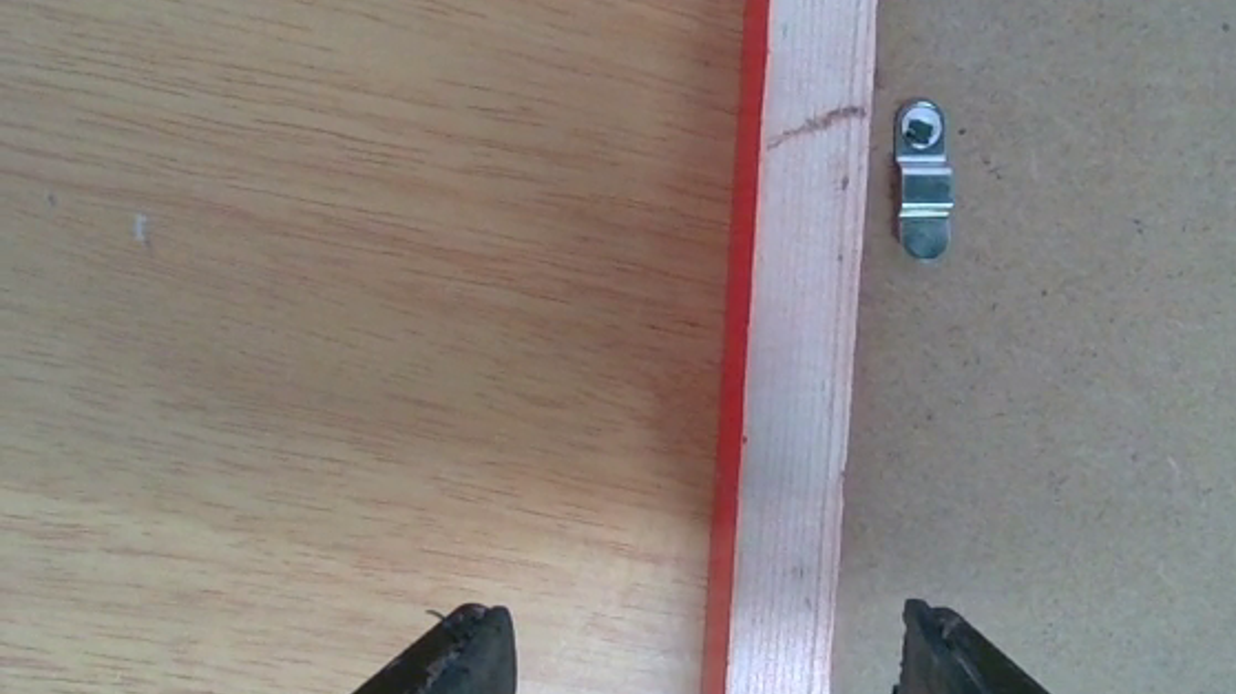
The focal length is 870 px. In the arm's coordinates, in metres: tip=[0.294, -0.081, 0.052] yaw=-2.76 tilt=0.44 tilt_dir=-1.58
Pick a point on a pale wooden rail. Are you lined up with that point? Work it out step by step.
Pale wooden rail: pixel (803, 379)
Spot straight below the gripper: (659, 544)
Gap right in the picture: about 0.018 m
Gap up in the picture: about 0.028 m
Picture right, in the arm's axes = (cos(yaw), sin(yaw)) = (cos(-2.76), sin(-2.76)) = (-0.928, -0.372)
Picture up, in the arm's axes = (-sin(yaw), cos(yaw)) = (0.372, -0.928)
Move = gap right * picture right + gap up * picture up = 0.018 * (-0.928, -0.372) + 0.028 * (0.372, -0.928) = (-0.006, -0.033) m
Target = tip + move = (0.294, -0.081) + (-0.006, -0.033) = (0.288, -0.114) m
Length of the move = sqrt((-0.006)^2 + (-0.033)^2) = 0.034 m
Lined up (within 0.02 m)? 0.034 >= 0.02, so no
